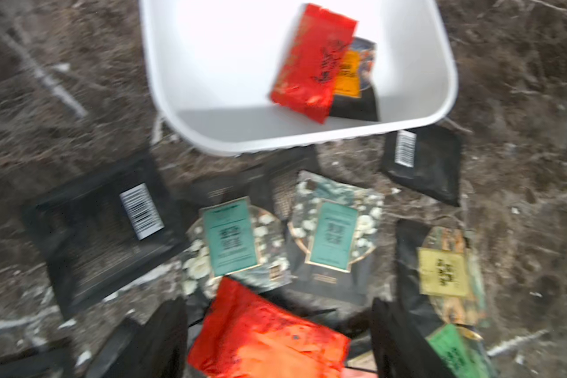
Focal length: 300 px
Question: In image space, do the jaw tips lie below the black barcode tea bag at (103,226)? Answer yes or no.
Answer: Yes

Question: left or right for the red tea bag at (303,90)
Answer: Right

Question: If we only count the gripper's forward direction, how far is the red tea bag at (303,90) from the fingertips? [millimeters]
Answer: 192 millimeters

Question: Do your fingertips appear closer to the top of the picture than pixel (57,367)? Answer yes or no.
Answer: Yes

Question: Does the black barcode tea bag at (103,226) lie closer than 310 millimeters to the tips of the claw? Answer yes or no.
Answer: Yes

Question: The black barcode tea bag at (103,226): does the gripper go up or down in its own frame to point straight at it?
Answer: Down

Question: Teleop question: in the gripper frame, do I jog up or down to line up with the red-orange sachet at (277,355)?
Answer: Down

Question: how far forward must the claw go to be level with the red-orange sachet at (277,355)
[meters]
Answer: 0.058 meters

